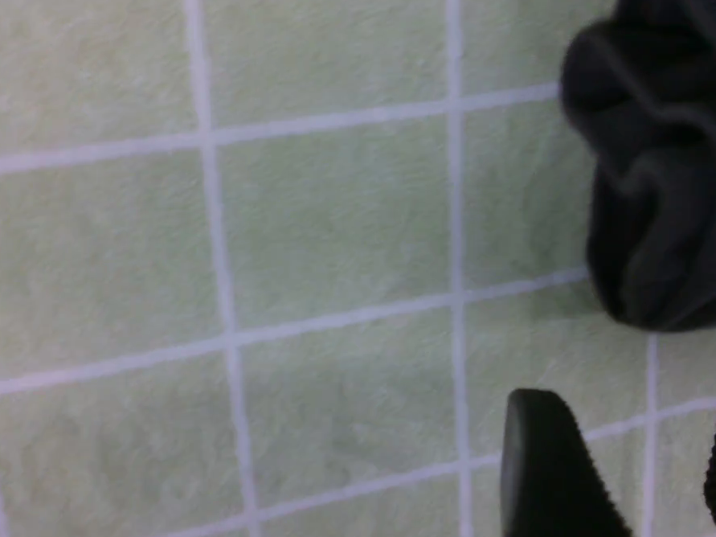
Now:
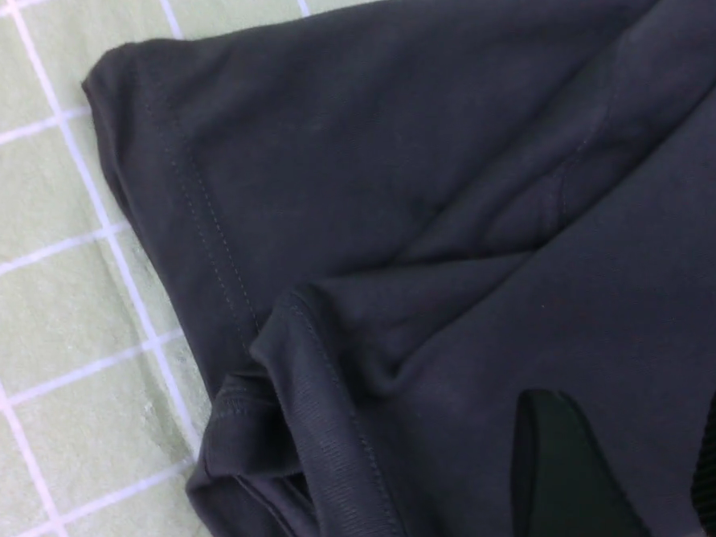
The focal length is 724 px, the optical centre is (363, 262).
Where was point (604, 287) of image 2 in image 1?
out of view
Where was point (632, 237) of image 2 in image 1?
out of view
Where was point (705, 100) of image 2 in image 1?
out of view
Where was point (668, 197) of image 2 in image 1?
out of view
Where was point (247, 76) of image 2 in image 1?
out of view
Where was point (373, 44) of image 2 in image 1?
out of view
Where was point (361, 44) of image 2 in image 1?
out of view
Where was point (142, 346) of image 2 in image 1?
[639, 421]
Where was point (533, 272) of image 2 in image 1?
out of view
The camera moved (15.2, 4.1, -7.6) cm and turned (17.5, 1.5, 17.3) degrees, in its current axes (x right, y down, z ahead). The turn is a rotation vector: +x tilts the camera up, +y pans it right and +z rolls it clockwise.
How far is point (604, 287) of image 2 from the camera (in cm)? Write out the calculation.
In image 1: out of view, so can't triangulate
Estimated depth ≈ 25.1 cm
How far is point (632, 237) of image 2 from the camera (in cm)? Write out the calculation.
In image 1: out of view, so can't triangulate
Estimated depth ≈ 25.8 cm
